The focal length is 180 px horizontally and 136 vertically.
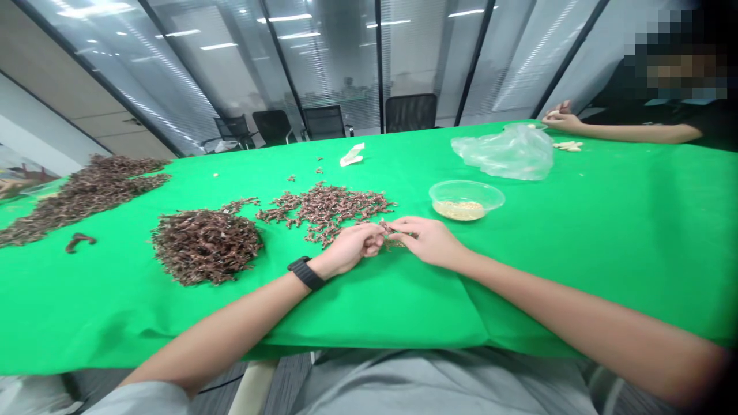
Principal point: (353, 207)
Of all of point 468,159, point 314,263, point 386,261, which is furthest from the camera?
point 468,159

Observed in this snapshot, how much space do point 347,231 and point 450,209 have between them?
9.85 inches

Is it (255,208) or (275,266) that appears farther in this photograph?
(255,208)

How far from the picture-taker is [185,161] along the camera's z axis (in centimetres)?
103.0

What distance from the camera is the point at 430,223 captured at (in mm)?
283

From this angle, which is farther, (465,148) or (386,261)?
(465,148)

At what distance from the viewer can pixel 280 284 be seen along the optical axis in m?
0.25

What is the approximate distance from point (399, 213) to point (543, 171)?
0.43 m

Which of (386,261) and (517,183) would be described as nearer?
(386,261)

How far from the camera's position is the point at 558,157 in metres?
0.60

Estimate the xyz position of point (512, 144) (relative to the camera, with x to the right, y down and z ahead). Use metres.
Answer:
(0.399, -0.209, 0.457)

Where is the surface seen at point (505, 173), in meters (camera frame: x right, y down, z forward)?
(0.437, -0.130, 0.524)

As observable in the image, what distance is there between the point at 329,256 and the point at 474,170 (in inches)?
23.07

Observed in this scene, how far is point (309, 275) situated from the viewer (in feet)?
0.87

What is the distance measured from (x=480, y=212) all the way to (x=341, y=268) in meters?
0.34

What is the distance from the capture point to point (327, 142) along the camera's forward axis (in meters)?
0.99

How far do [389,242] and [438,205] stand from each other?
16.2 cm

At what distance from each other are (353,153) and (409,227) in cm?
56.7

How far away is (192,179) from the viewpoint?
79.7 cm

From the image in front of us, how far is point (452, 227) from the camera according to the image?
1.255 ft

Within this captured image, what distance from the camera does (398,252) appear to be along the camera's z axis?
34.4 centimetres

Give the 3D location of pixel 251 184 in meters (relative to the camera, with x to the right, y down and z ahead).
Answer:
(-0.385, -0.111, 0.679)

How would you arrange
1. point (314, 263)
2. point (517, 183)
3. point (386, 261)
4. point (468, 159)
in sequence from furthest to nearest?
point (468, 159) → point (517, 183) → point (386, 261) → point (314, 263)
